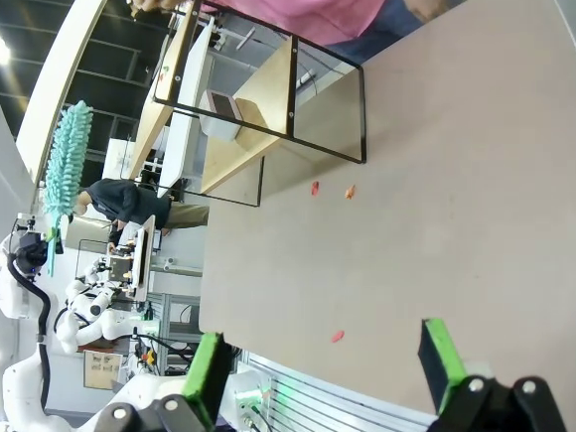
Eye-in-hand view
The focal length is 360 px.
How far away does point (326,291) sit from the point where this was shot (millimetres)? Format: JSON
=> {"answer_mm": 666}
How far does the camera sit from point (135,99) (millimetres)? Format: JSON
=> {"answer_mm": 4024}
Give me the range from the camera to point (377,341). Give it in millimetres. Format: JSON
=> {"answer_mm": 517}
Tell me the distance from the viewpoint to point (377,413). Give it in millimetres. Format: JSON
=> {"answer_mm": 590}
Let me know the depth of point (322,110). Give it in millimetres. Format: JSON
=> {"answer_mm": 798}
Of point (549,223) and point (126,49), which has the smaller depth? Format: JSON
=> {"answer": "point (549,223)"}
